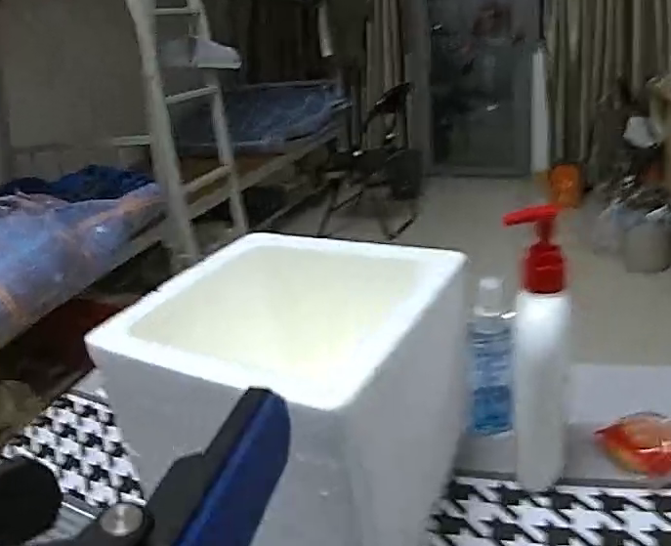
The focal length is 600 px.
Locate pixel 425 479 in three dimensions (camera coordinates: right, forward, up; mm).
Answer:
(51, 350, -127)

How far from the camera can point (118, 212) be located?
184.6 centimetres

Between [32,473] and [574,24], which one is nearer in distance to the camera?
[32,473]

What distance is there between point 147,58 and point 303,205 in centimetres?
190.6

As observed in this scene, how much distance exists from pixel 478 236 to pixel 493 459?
2.607 meters

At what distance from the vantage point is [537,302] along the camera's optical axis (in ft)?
1.129

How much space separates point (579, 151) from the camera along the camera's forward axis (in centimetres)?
345.3

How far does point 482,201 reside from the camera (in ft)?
11.388

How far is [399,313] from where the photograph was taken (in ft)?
1.034

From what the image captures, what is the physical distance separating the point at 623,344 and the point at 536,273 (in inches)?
69.22

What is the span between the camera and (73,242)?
152.6cm

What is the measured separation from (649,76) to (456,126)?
1.331m

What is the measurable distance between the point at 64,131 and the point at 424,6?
2396 millimetres

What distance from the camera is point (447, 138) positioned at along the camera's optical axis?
396.0cm

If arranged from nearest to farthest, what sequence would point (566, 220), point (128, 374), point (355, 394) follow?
point (355, 394), point (128, 374), point (566, 220)

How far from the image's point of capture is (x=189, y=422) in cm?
29.6

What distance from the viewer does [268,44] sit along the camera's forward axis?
393.6 cm

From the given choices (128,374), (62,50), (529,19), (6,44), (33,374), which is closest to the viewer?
(128,374)

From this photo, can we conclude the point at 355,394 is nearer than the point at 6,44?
Yes

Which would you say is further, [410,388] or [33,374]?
[33,374]

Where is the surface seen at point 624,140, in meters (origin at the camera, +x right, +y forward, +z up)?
(1.484, 2.797, 0.694)

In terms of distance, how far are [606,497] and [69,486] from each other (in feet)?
1.356

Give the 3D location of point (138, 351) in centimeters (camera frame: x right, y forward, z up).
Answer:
(-10.6, 30.3, -4.1)
